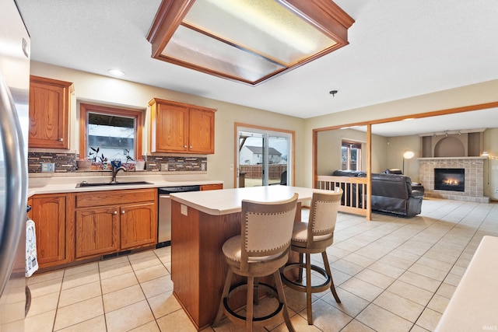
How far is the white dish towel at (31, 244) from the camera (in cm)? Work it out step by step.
Edges: (31, 219), (31, 276)
True size: about 35.6 cm
Size in pixels = 276 - 219 = 57 px
Focal length: about 220 px
Distance from the camera = focal length * true size / size in pixels = 220 * 35.6 / 57 = 137.4 cm
